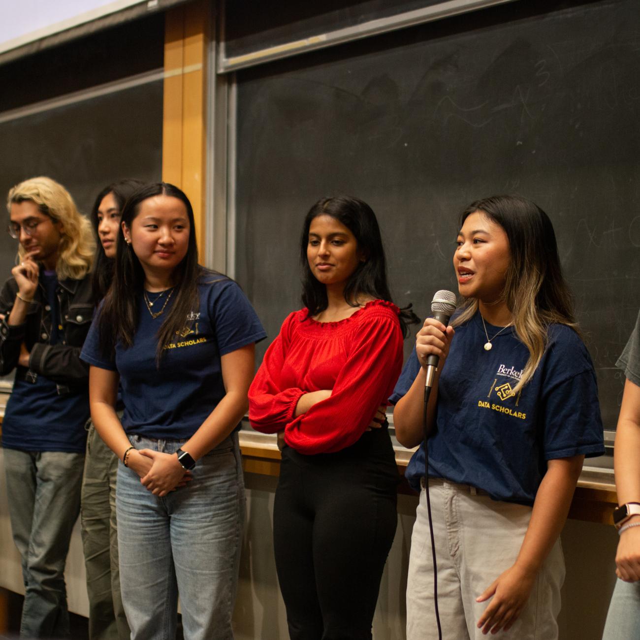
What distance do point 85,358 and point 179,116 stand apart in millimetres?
1413

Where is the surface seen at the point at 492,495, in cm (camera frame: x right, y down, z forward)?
(38, 39, 152)

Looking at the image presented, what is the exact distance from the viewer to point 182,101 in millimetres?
3129

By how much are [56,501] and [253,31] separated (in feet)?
6.96

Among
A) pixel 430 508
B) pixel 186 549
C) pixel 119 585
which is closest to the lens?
pixel 430 508

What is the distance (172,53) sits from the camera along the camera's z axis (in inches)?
124

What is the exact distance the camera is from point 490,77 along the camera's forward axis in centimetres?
240

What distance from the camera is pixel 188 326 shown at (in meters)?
2.05

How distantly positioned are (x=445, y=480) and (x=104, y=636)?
1644 mm

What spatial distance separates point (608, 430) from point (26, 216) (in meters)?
2.28

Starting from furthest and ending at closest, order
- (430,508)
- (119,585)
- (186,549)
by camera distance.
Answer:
1. (119,585)
2. (186,549)
3. (430,508)

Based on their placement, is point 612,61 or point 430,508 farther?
point 612,61

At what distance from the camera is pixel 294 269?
294 cm

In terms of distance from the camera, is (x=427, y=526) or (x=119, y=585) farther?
(x=119, y=585)

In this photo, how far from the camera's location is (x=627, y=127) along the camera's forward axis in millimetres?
2141

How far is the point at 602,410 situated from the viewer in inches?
85.4

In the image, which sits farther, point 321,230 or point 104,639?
point 104,639

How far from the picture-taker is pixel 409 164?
259 centimetres

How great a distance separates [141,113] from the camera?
3379mm

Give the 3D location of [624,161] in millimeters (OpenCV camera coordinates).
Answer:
(957, -497, 2139)

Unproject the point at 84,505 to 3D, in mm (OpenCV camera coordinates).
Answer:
(-865, 680, 2502)

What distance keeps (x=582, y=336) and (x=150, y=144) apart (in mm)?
2422

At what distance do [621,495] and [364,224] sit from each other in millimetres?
1027
